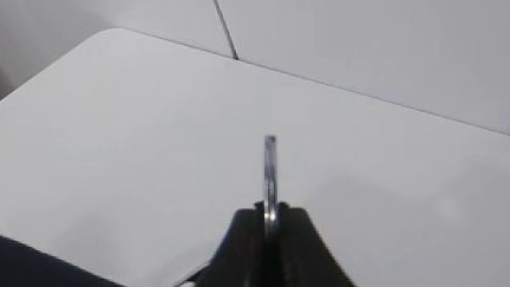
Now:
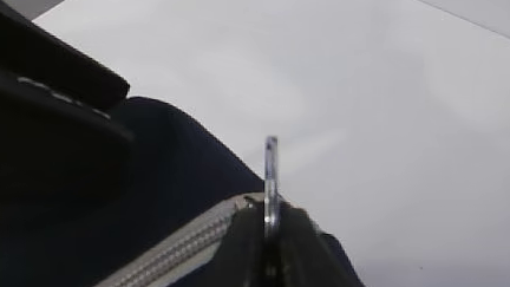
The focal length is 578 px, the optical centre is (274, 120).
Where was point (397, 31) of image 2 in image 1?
[309, 120]
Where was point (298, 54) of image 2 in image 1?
[209, 157]
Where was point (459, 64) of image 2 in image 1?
[377, 146]
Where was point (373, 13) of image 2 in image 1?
[283, 104]
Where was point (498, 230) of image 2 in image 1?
out of view
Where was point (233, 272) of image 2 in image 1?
on the gripper
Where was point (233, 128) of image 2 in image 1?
[143, 248]
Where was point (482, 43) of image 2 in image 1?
[396, 121]
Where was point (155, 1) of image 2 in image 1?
[52, 120]
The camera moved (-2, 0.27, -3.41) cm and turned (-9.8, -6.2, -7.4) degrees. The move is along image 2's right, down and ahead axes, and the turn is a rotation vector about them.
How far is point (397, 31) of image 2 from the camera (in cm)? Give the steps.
In image 1: (309, 120)
Lens distortion: small
Corrected for the turn = (309, 120) rotated by (9.8, 6.2, 7.4) degrees = (380, 29)
Disparity in x = 380 − 397 = -17 px
Pixels from centre = 380 − 274 = 106 px
Depth = (focal length × move right − pixels from centre × move ahead) ÷ disparity = (578 × (-2) − 106 × (-3.41)) ÷ (-17) = (-1156 − (-361.46)) ÷ (-17) = -794.54 ÷ (-17) = 46.7 cm
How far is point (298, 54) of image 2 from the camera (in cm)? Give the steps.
In image 1: (209, 157)
Lens distortion: small
Corrected for the turn = (209, 157) rotated by (9.8, 6.2, 7.4) degrees = (274, 53)
Disparity in x = 274 − 298 = -24 px
Pixels from centre = 274 − 274 = 0 px
Depth = (focal length × move right − pixels from centre × move ahead) ÷ disparity = (578 × (-2) − 0 × (-3.41)) ÷ (-24) = (-1156 − 0) ÷ (-24) = -1156 ÷ (-24) = 48.2 cm
